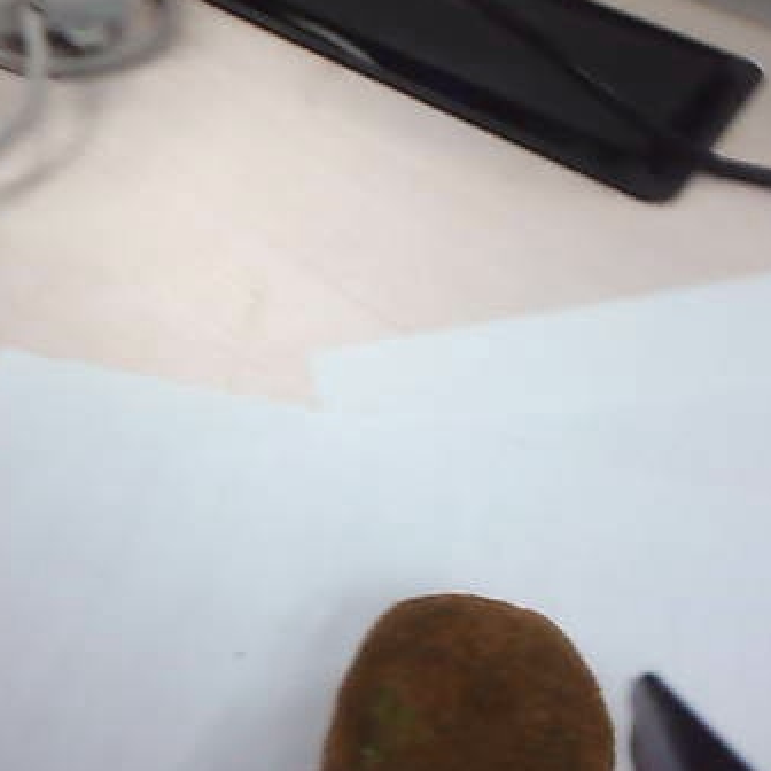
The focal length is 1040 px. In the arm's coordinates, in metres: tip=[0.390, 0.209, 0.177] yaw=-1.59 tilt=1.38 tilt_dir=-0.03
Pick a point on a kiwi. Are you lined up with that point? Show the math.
Kiwi: pixel (466, 723)
Spot straight below the gripper: below the image
Offset right in the image ≈ 0.041 m
Offset up in the image ≈ 0.041 m
Image right, in the arm's axes = (cos(yaw), sin(yaw)) = (cos(-1.59), sin(-1.59)) = (-0.019, -1.000)
Image up, in the arm's axes = (-sin(yaw), cos(yaw)) = (1.000, -0.019)
Move = offset right × image right + offset up × image up = 0.041 × (-0.019, -1.000) + 0.041 × (1.000, -0.019) = (0.040, -0.042) m
Goal = tip + move = (0.390, 0.209) + (0.040, -0.042) = (0.430, 0.167) m
Distance to move = √(0.040² + (-0.042)²) = 0.058 m
Lined up (within 0.02 m)? 0.058 ≥ 0.02, so no
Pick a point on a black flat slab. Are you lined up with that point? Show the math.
Black flat slab: pixel (466, 33)
Spot straight below the gripper: below the image
Offset right in the image ≈ 0.073 m
Offset up in the image ≈ 0.356 m
Image right, in the arm's axes = (cos(yaw), sin(yaw)) = (cos(-1.59), sin(-1.59)) = (-0.019, -1.000)
Image up, in the arm's axes = (-sin(yaw), cos(yaw)) = (1.000, -0.019)
Move = offset right × image right + offset up × image up = 0.073 × (-0.019, -1.000) + 0.356 × (1.000, -0.019) = (0.355, -0.080) m
Goal = tip + move = (0.390, 0.209) + (0.355, -0.080) = (0.745, 0.129) m
Distance to move = √(0.355² + (-0.080)²) = 0.364 m
Lined up (within 0.02 m)? 0.364 ≥ 0.02, so no
